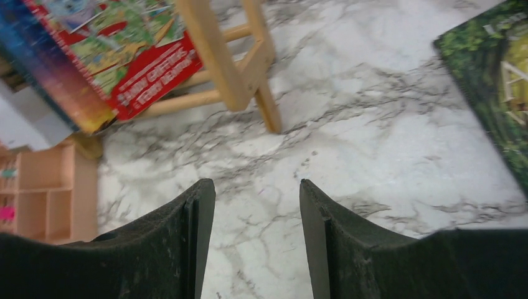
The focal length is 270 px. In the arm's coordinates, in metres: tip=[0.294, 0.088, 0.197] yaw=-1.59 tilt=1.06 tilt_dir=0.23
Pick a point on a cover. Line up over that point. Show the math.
Cover: at (482, 48)
Where the gripper would land: (326, 186)
Error right in the picture ~ 0.159 m
Error up in the picture ~ 0.128 m
Picture right, in the arm's axes = (cos(yaw), sin(yaw)) = (cos(-1.59), sin(-1.59)) = (-0.019, -1.000)
Picture up, in the arm's axes = (-sin(yaw), cos(yaw)) = (1.000, -0.019)
Move = error right * picture right + error up * picture up = 0.159 * (-0.019, -1.000) + 0.128 * (1.000, -0.019) = (0.125, -0.161) m
Target = tip + move = (0.294, 0.088) + (0.125, -0.161) = (0.419, -0.073) m
Length of the move = sqrt(0.125**2 + (-0.161)**2) = 0.204 m
Lined up before moving (within 0.02 m)? 0.204 >= 0.02, so no
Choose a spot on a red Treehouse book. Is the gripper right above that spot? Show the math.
Red Treehouse book: at (121, 37)
Where the gripper would land: (326, 186)
Error right in the picture ~ -0.181 m
Error up in the picture ~ 0.159 m
Picture right, in the arm's axes = (cos(yaw), sin(yaw)) = (cos(-1.59), sin(-1.59)) = (-0.019, -1.000)
Picture up, in the arm's axes = (-sin(yaw), cos(yaw)) = (1.000, -0.019)
Move = error right * picture right + error up * picture up = -0.181 * (-0.019, -1.000) + 0.159 * (1.000, -0.019) = (0.162, 0.178) m
Target = tip + move = (0.294, 0.088) + (0.162, 0.178) = (0.456, 0.266) m
Length of the move = sqrt(0.162**2 + 0.178**2) = 0.241 m
Lined up (within 0.02 m)? 0.241 >= 0.02, so no
